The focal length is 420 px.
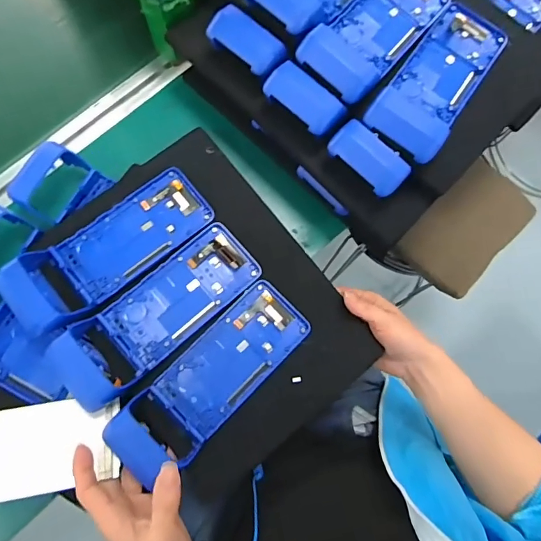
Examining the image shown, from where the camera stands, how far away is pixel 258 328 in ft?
1.53

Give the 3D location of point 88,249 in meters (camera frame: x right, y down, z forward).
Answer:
(-0.204, -0.024, 0.476)

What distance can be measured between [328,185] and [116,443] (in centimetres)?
33.6

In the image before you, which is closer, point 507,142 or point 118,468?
point 118,468

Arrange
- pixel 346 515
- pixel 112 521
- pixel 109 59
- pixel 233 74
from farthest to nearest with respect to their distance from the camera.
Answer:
pixel 109 59
pixel 346 515
pixel 233 74
pixel 112 521

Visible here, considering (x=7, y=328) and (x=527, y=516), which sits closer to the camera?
(x=527, y=516)

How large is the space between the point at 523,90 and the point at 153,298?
54.1cm

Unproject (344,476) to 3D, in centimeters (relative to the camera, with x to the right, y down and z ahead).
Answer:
(9.1, 25.2, 51.8)

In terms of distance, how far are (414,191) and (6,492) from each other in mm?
504

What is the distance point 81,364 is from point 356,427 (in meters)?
0.35

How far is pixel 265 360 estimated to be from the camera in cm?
46.1

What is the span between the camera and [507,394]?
1.59 meters

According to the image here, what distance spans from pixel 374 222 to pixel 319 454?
11.42 inches

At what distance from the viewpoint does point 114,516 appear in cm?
36.8

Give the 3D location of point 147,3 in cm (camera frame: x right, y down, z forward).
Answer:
(-13.9, -30.3, 48.1)

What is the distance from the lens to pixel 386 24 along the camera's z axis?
1.614 feet

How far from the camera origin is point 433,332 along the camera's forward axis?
1712mm

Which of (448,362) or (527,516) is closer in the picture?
(527,516)

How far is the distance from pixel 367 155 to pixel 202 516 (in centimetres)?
48.2

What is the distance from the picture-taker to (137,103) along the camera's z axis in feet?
1.81

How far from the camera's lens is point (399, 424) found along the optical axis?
541 mm

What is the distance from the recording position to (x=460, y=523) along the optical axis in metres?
0.31

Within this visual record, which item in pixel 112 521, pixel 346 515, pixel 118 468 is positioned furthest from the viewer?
pixel 346 515
